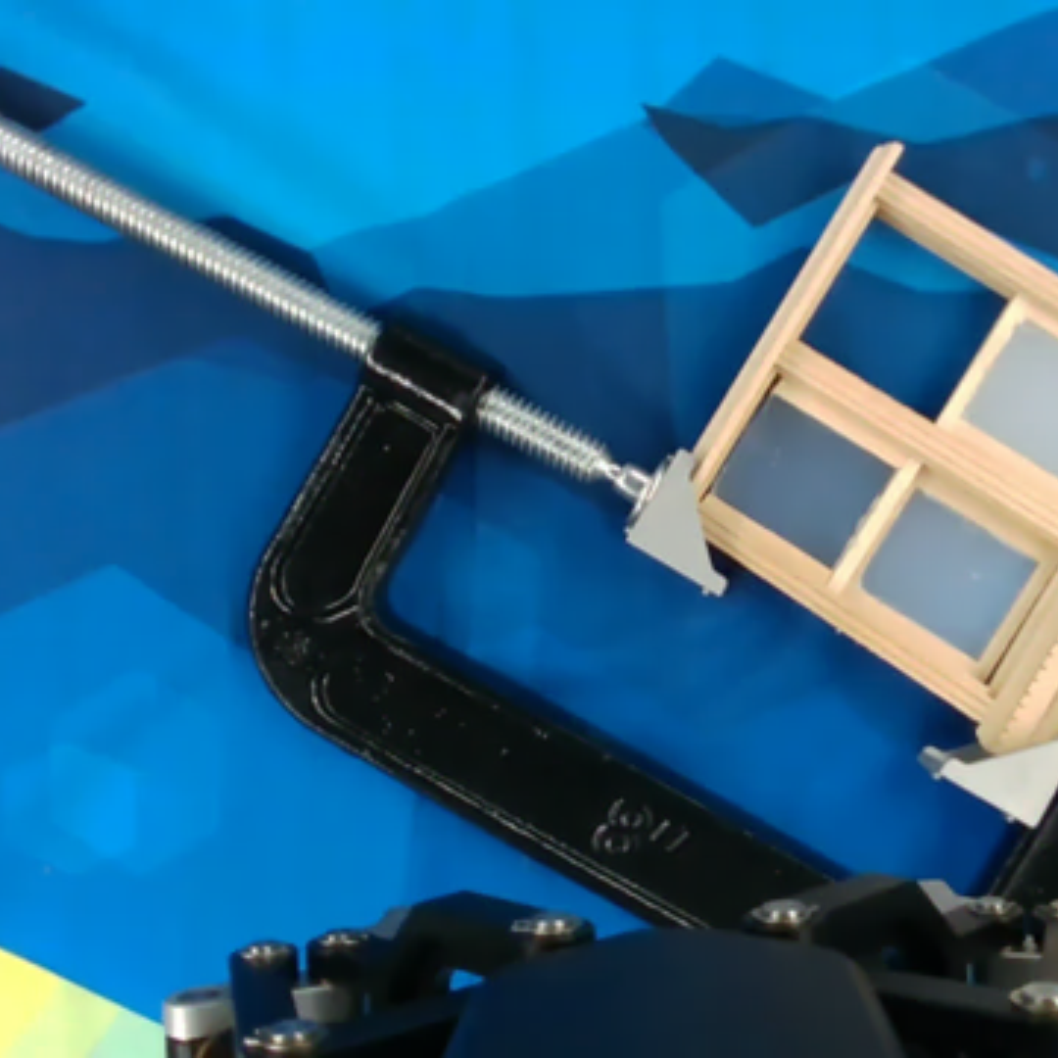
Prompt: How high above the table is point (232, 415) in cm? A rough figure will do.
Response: 0

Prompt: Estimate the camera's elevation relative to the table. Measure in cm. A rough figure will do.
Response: 45

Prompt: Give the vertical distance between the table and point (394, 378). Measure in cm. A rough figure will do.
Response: 2

